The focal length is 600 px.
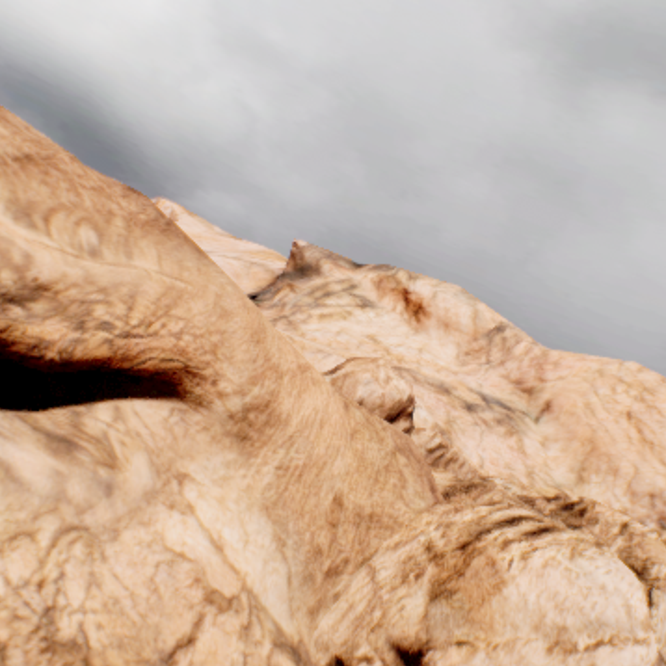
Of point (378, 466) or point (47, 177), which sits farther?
point (378, 466)

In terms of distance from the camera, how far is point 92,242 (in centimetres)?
838

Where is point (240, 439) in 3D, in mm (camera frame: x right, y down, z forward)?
(-1360, 1651, 9559)

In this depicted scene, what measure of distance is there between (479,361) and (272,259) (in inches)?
804

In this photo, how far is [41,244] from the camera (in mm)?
7730

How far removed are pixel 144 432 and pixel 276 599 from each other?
3137mm

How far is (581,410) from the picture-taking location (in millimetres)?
24051

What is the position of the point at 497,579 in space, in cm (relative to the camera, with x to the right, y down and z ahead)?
(262, 385, 924)

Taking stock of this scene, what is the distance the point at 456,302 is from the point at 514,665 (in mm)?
24631

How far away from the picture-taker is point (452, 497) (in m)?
12.9

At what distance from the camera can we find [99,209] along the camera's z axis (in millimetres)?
9080

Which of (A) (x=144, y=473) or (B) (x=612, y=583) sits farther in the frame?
(B) (x=612, y=583)

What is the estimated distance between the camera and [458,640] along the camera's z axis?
9.01 meters

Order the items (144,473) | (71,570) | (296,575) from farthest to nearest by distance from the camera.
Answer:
(296,575) > (144,473) > (71,570)

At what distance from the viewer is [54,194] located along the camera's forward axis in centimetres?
868

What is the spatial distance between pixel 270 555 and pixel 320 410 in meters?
2.47

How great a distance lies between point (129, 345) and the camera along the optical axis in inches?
325

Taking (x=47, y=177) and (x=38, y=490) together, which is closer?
(x=38, y=490)

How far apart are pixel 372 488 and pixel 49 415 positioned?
546cm

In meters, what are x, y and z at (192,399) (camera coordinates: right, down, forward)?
(-2.03, 0.98, 9.28)

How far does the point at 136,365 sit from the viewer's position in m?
8.45

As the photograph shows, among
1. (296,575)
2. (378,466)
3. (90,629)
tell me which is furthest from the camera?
(378,466)

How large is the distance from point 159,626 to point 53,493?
1.96 metres
